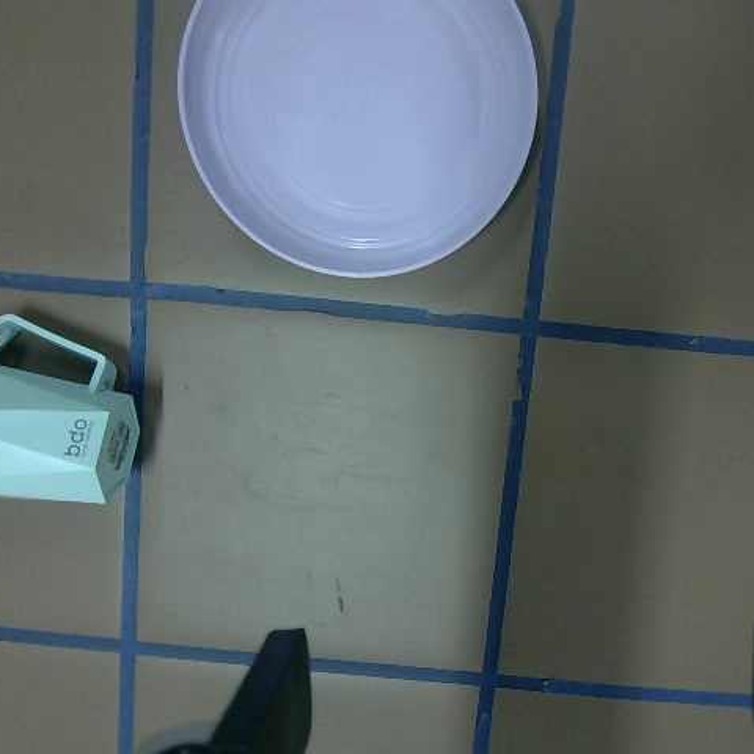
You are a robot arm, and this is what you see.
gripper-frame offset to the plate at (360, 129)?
Go 0.079 m left, 0.173 m up and 0.289 m forward.
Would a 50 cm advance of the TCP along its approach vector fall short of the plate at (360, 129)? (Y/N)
N
